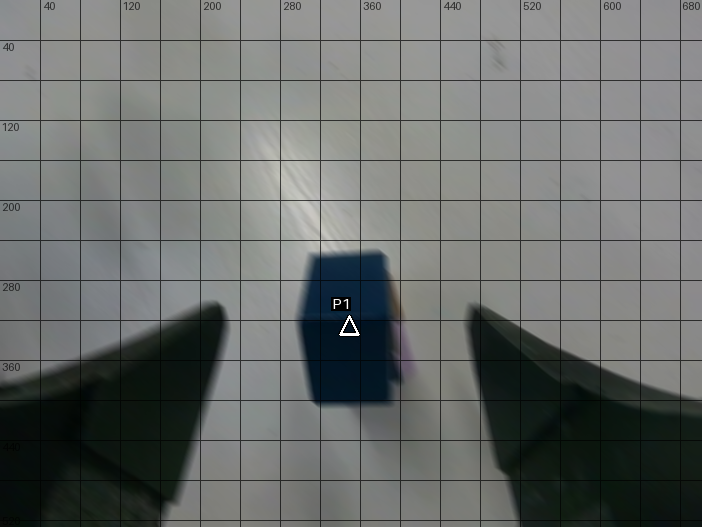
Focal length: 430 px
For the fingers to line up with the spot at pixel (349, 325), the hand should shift 0.2 cm to the right.
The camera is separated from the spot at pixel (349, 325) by 13.8 cm.
